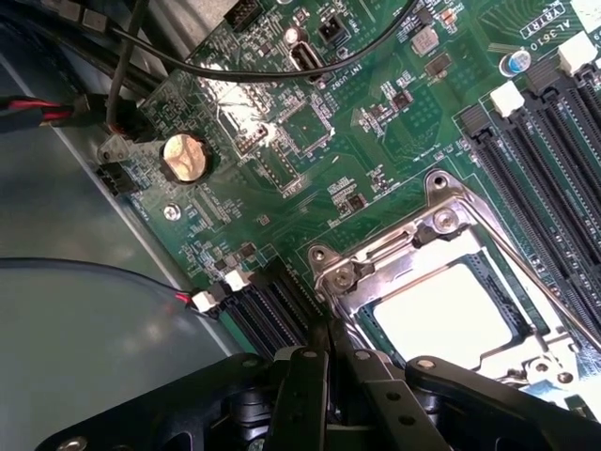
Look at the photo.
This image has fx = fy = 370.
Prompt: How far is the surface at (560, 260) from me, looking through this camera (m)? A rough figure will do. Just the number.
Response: 0.13

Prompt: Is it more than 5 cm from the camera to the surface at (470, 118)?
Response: Yes.

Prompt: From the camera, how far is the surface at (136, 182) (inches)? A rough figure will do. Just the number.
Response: 7

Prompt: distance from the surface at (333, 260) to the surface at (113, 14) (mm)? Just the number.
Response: 149

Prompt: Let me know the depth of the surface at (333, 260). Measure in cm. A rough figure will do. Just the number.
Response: 16

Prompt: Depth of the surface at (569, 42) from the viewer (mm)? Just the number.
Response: 101

